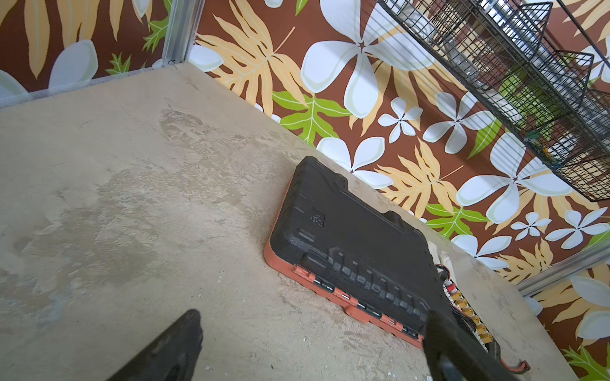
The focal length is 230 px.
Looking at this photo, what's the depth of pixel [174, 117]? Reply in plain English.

Seen from the camera, pixel [174, 117] lies at a depth of 0.344 m.

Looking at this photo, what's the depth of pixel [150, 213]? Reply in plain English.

Seen from the camera, pixel [150, 213] lies at a depth of 0.229 m.

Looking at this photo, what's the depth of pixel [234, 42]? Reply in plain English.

Seen from the camera, pixel [234, 42] lies at a depth of 0.501 m.

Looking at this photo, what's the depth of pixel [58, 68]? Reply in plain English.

Seen from the camera, pixel [58, 68] lies at a depth of 0.311 m.

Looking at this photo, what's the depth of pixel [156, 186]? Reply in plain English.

Seen from the camera, pixel [156, 186] lies at a depth of 0.252 m.

